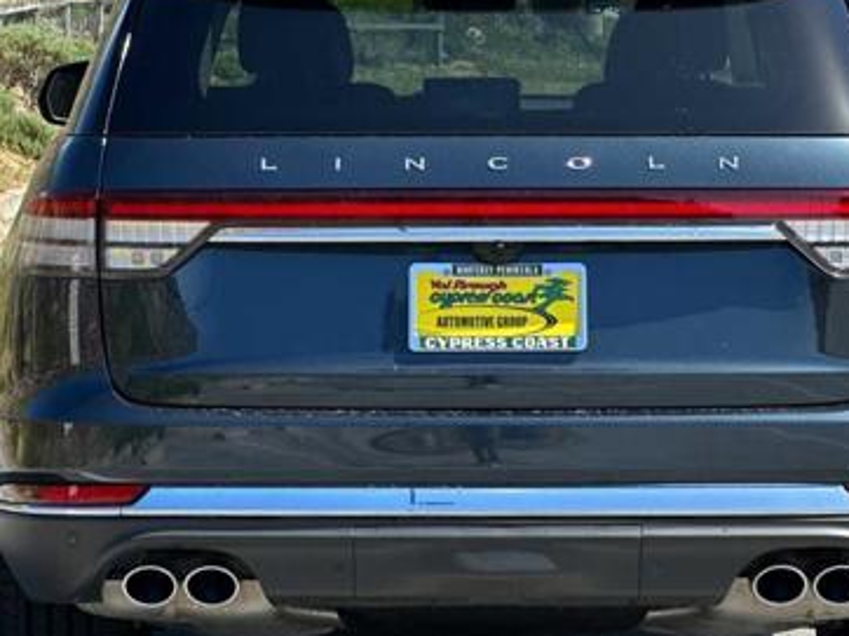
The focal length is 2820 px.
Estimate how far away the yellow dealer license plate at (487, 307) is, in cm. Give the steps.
Edge pixels: (408, 307), (587, 307)
True size: about 34.8 cm
Size in pixels = 587 - 408 = 179 px
Depth = focal length * true size / size in pixels = 2820 * 34.8 / 179 = 548.2 cm
